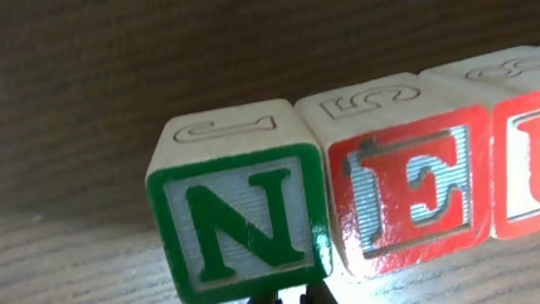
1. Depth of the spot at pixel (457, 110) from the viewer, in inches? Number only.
2.7
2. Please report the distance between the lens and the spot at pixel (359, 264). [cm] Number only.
7.6
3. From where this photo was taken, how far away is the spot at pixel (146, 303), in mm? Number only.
110
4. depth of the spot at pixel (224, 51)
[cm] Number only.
9.0
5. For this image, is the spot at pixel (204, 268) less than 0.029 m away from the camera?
no
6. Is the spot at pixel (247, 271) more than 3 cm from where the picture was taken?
yes
